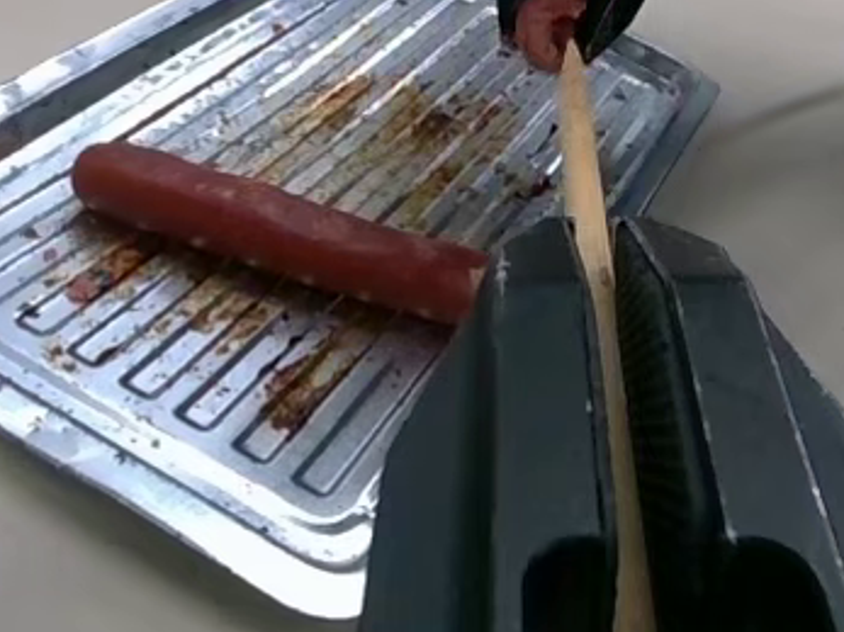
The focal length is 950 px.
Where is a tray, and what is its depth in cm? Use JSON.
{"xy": [227, 399], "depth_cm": 16.9}
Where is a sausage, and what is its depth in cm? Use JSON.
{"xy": [222, 212], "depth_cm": 19.4}
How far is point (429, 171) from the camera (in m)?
0.24
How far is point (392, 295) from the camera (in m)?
0.19
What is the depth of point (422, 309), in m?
0.19
